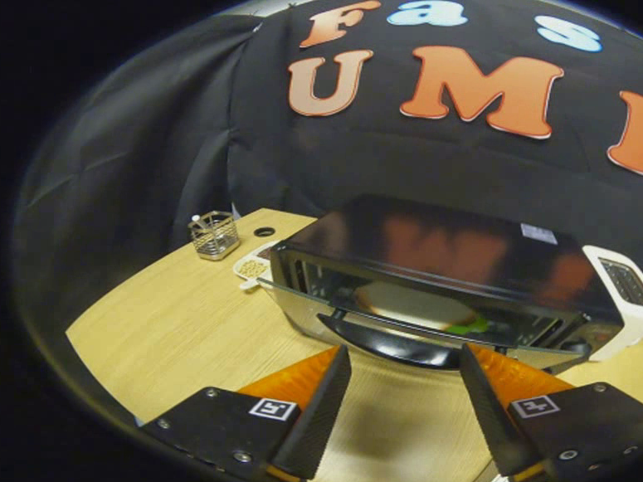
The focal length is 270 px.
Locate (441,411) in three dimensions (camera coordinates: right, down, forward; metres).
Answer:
(0.128, 0.247, 0.242)

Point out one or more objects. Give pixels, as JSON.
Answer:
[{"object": "toaster oven", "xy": [440, 278]}, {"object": "white toaster", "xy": [625, 294]}, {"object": "small wire basket", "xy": [213, 235]}]

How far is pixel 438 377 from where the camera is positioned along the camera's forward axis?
284mm

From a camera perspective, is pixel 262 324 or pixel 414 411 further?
pixel 262 324

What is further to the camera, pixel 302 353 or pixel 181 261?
pixel 181 261

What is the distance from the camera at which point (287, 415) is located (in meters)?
0.07

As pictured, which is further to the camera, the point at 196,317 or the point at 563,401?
the point at 196,317

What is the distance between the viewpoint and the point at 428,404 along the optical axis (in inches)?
10.05

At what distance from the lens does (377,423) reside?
24.3 centimetres

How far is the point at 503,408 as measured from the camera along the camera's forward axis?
0.06m

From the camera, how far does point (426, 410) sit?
24.9 cm

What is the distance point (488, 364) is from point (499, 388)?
0.03 m

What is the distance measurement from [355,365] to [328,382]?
247 millimetres

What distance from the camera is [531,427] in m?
0.04

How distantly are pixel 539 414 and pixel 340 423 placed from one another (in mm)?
280

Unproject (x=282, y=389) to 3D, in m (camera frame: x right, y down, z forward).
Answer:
(-0.023, 0.072, 0.099)

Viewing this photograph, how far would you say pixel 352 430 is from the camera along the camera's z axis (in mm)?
239

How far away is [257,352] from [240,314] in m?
0.10
